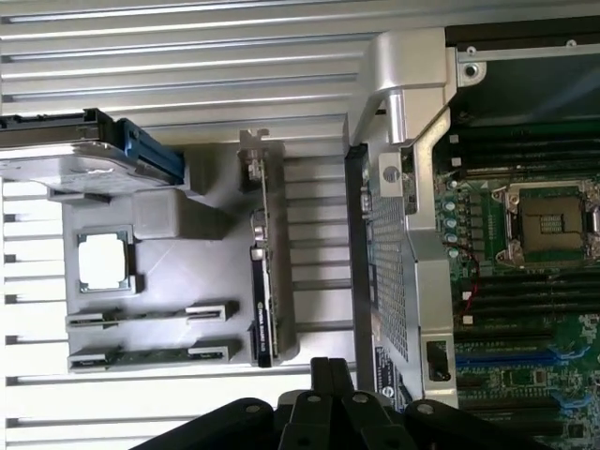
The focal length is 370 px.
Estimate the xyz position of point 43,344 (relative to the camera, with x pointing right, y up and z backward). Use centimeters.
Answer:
(-25.1, -11.3, -35.9)

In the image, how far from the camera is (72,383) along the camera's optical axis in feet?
1.171

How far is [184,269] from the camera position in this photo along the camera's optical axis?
0.350 meters

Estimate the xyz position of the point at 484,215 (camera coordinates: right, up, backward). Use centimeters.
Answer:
(16.8, 1.3, -33.3)

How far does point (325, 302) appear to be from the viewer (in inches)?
13.91

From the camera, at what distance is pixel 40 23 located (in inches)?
14.81

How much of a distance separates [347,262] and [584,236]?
0.213m

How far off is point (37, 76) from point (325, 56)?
0.294 meters

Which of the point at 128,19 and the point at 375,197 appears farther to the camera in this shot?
the point at 128,19

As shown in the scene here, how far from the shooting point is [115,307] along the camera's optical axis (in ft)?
1.149

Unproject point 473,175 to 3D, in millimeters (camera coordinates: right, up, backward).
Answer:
(158, 49, -332)

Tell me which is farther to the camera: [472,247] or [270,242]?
[472,247]

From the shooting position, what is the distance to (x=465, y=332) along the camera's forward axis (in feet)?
1.073

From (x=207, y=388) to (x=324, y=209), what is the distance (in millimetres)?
205

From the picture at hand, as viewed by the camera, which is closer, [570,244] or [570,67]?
[570,67]

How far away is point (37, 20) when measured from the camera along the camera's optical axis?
0.377 m

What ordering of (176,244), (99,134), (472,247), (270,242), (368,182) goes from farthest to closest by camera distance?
(176,244)
(472,247)
(368,182)
(270,242)
(99,134)

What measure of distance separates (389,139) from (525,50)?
0.261ft

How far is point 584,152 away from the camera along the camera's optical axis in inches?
12.96

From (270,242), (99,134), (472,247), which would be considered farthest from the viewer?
(472,247)

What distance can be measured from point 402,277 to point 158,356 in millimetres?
242

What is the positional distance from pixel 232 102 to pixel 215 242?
140 mm

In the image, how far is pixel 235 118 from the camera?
0.365m
